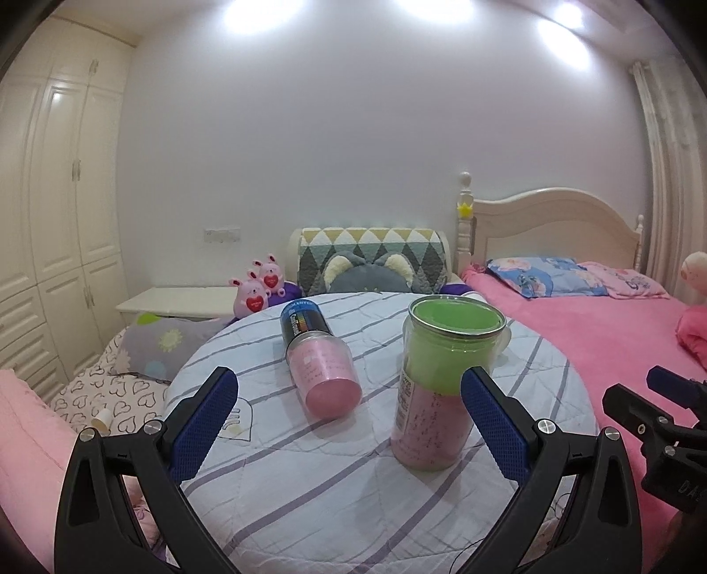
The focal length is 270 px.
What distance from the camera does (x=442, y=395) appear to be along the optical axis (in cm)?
15.7

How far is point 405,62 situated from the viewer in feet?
3.39

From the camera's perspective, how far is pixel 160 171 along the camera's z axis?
50.43 inches

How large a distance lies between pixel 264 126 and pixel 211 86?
1.616 feet

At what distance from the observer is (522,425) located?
64mm

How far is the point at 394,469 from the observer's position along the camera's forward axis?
18.3cm

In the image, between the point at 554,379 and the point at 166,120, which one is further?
the point at 166,120

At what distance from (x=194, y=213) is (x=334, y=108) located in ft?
3.19

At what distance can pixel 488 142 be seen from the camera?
3.760 feet

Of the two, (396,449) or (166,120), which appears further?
(166,120)

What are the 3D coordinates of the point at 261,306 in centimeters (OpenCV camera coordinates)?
(-26.3, 4.8, 80.2)

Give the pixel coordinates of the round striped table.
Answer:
[309, 463]

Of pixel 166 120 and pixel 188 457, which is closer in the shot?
pixel 188 457

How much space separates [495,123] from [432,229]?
720mm

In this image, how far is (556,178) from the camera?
1.16 meters

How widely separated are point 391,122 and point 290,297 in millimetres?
975

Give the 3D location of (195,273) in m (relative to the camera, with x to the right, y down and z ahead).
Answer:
(-0.933, -0.105, 1.480)

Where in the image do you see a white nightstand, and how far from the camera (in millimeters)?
(176, 302), 1274 millimeters

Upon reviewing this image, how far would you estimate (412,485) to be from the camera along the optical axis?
0.17 meters
